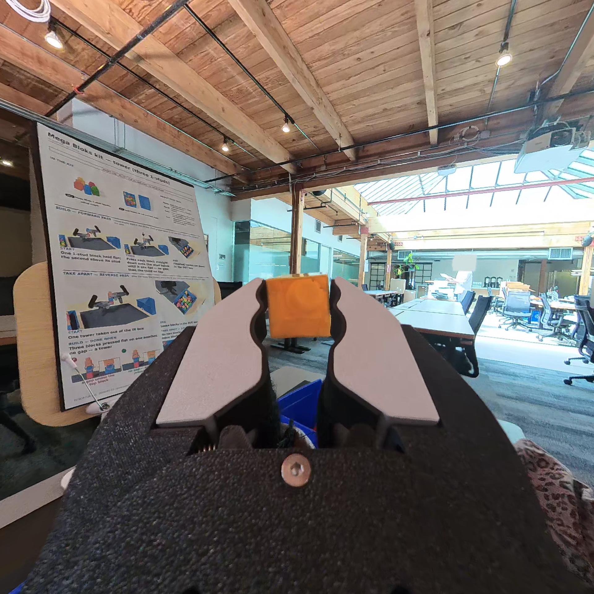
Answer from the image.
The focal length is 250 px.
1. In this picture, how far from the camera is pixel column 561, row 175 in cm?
Around 426.9 cm
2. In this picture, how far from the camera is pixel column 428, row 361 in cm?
Around 7.8 cm
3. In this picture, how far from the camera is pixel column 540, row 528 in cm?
Around 4.5 cm
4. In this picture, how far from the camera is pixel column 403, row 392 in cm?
Around 6.9 cm
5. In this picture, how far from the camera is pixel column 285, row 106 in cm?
Around 346.7 cm
